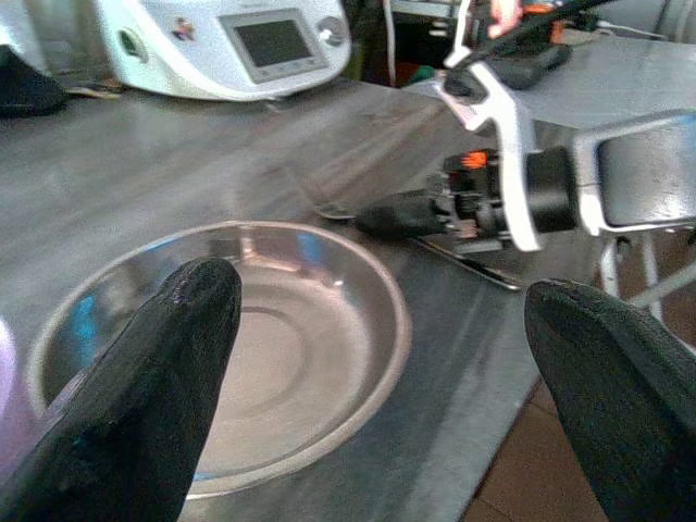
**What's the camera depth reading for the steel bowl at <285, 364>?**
~20.7 centimetres.

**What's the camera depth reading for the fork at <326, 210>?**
~32.8 centimetres.

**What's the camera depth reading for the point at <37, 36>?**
~51.6 centimetres.

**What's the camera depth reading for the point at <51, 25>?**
~52.8 centimetres.

